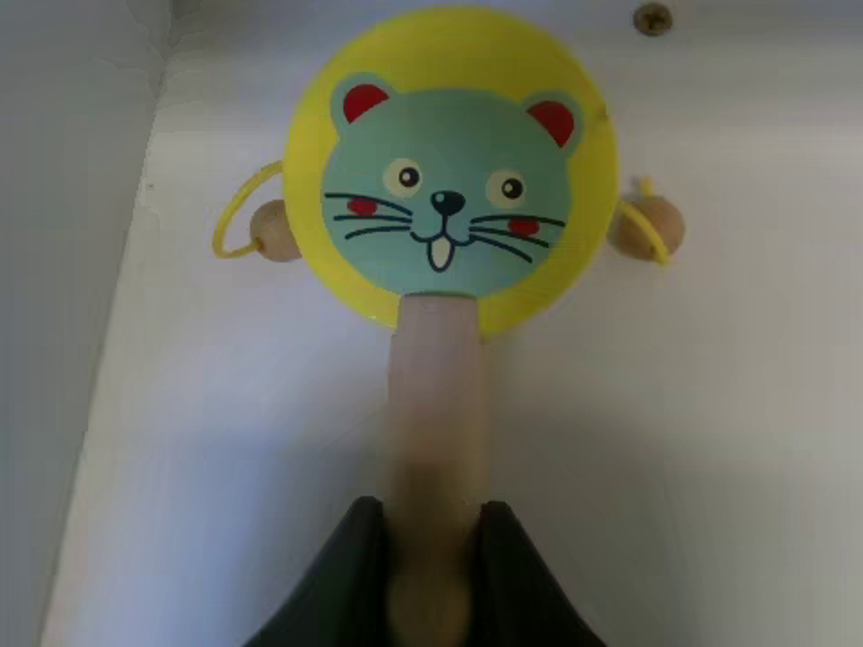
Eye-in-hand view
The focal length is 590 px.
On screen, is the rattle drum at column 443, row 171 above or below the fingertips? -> Above.
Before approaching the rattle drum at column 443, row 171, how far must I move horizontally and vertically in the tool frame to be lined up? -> 0.1 inches to the right and 2.1 inches up.
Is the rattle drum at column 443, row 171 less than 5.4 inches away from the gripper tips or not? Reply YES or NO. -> YES.
